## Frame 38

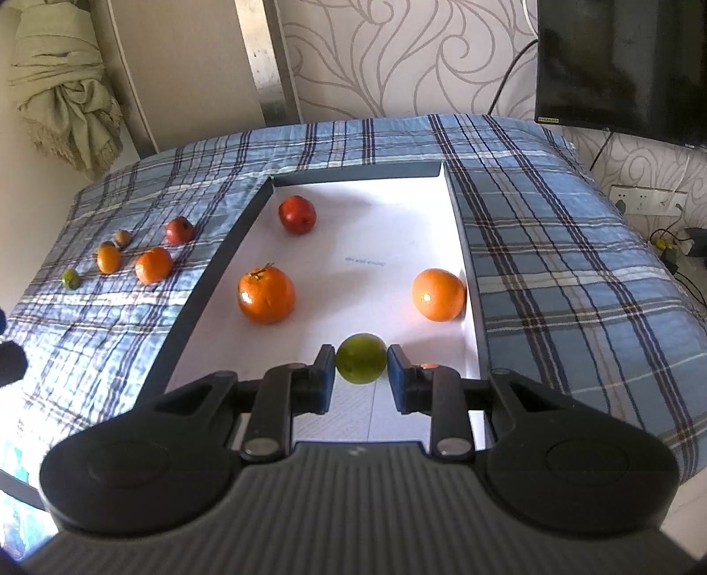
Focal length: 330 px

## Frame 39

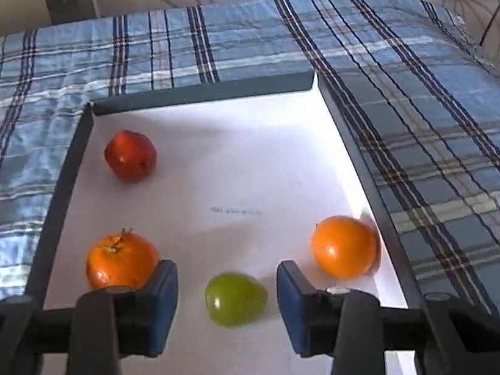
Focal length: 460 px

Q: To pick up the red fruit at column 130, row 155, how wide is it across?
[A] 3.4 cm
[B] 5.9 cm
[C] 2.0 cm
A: A
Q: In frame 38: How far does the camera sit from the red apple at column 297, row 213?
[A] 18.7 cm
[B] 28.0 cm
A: B
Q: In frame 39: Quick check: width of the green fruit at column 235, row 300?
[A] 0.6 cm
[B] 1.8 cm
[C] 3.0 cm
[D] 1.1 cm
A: C
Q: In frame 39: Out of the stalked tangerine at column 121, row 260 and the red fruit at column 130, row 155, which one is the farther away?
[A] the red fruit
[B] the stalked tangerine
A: A
